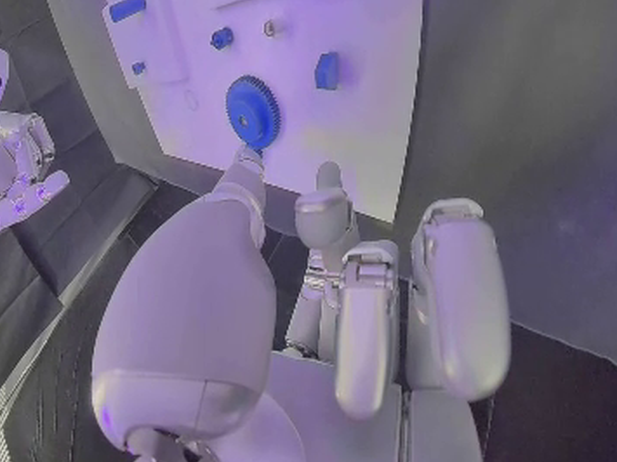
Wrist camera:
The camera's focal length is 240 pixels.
In this image, is the blue gear seen at 254,113 narrower than 0.09 meters?
1) Yes 2) No
Answer: 1) Yes
depth from camera for the blue gear seen at 254,113
1) 0.14 meters 2) 0.20 meters 3) 0.29 meters
Answer: 2) 0.20 meters
